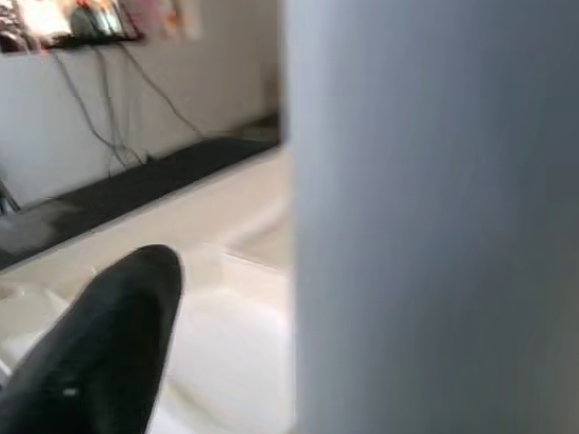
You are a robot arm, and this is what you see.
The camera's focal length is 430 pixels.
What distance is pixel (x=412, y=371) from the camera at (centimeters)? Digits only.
5.9
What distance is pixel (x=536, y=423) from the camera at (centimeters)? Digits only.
5.9
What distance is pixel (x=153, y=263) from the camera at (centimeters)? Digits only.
8.8
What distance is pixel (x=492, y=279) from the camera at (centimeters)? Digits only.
5.2
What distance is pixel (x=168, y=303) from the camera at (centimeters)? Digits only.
8.3
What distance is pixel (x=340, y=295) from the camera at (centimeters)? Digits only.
6.1
